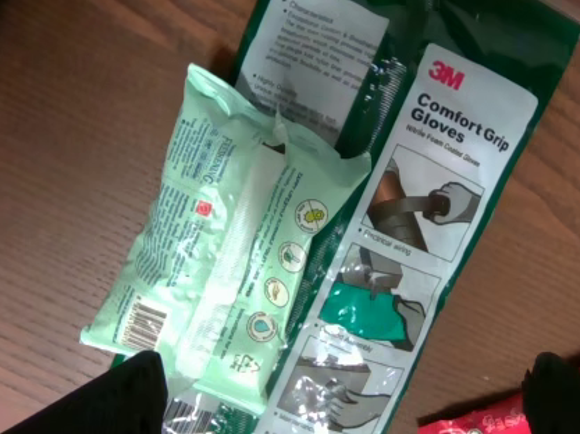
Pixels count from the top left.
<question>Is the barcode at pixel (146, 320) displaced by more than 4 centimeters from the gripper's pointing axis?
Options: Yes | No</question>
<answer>Yes</answer>
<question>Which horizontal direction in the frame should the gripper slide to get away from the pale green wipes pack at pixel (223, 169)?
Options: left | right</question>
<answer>right</answer>
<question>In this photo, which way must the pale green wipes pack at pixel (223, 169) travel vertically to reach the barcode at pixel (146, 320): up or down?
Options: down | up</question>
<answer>down</answer>
